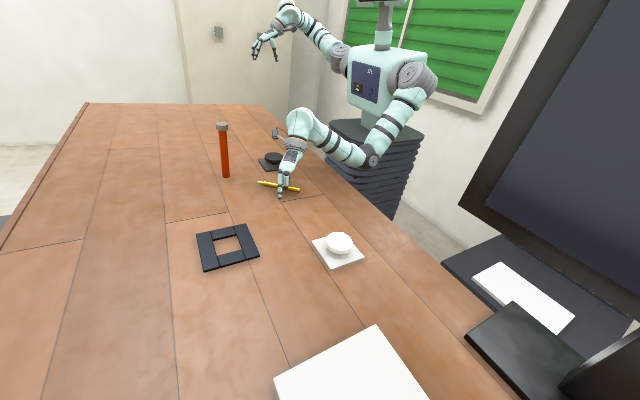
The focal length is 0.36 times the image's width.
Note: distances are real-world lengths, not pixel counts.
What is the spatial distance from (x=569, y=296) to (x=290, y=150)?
3.814 ft

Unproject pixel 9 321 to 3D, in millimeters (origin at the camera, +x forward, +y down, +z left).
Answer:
(358, 176, 450)

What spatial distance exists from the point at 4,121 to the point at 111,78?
890 millimetres

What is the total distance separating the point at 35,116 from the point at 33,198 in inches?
98.21

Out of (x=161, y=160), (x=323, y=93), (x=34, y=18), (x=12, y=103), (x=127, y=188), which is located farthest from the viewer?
(x=323, y=93)

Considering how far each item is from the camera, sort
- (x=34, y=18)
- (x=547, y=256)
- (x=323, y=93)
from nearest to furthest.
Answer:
(x=547, y=256)
(x=34, y=18)
(x=323, y=93)

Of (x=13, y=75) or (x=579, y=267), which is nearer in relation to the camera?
(x=579, y=267)

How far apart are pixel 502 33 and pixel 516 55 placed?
14.9 cm

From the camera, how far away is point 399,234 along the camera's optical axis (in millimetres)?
647

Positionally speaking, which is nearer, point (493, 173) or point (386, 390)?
point (386, 390)

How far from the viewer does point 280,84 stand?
95.58 inches

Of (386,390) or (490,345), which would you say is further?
(490,345)

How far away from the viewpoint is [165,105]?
1.244m

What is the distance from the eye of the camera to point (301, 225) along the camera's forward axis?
623mm

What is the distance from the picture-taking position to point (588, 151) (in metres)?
0.292

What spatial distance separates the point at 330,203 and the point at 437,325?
1.297 ft

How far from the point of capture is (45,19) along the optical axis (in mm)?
1881

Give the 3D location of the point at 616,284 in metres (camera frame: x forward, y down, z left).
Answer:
(0.295, 0.101, -0.355)

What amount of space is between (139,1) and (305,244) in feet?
8.995

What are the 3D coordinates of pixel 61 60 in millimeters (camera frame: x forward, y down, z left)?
(2034, -1150, 2131)

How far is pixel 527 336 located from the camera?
17.15 inches

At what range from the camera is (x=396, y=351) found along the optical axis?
1.306ft

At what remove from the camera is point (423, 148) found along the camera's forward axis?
79.84 inches
